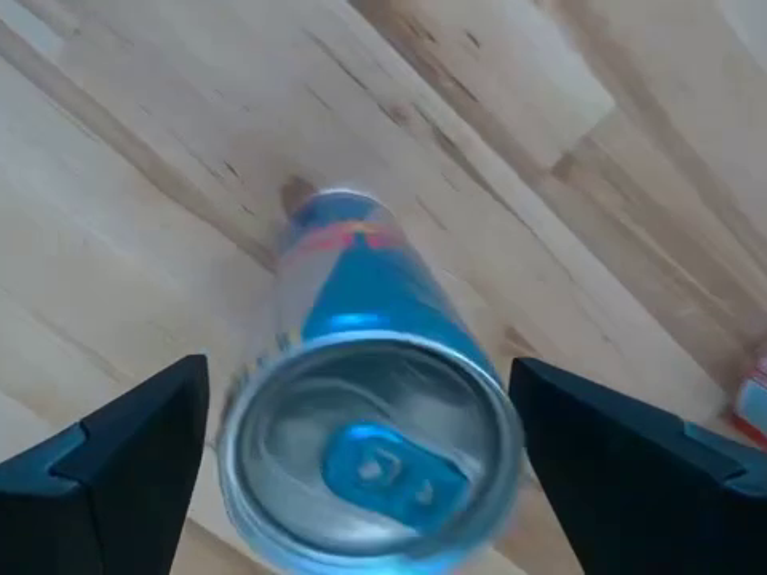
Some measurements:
Measured at the fingertips, my distance to the can at (371, 438) is 0.021 m.
